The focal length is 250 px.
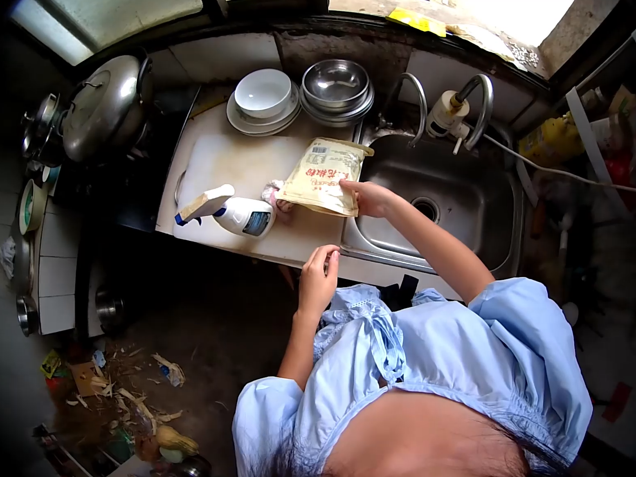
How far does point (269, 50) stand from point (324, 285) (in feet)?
1.826

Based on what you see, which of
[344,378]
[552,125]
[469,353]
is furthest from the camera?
[552,125]

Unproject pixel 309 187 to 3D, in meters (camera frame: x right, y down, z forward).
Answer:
(-0.017, -0.100, 0.488)

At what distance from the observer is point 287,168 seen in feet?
1.903

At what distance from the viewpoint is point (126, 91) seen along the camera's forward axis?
1.109 ft

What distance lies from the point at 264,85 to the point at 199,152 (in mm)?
253

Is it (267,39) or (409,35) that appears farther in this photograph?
(267,39)

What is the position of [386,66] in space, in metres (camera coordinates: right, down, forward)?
(0.163, -0.417, 0.491)

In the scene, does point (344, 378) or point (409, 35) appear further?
point (409, 35)

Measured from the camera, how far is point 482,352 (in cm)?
17.7

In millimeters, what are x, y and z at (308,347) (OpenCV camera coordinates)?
(-15, 171, 371)

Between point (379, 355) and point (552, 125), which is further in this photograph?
point (552, 125)

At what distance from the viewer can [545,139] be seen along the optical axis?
0.393 metres

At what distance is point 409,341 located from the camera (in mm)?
239

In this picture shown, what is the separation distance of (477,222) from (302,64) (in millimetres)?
722

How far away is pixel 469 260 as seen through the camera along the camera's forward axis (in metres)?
0.329

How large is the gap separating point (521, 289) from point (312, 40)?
61.7 centimetres

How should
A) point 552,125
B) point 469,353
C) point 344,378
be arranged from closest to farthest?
point 469,353
point 344,378
point 552,125

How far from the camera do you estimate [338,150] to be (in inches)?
20.60

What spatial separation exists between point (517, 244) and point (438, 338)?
0.546m

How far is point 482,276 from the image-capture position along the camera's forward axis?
1.030 ft

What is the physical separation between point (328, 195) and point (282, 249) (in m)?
0.173

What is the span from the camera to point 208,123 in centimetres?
63.3
